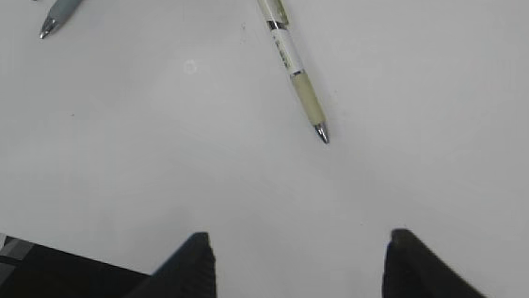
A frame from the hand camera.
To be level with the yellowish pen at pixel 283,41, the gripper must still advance 22.8 cm.
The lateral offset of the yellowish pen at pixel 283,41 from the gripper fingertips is 0.5 cm left.
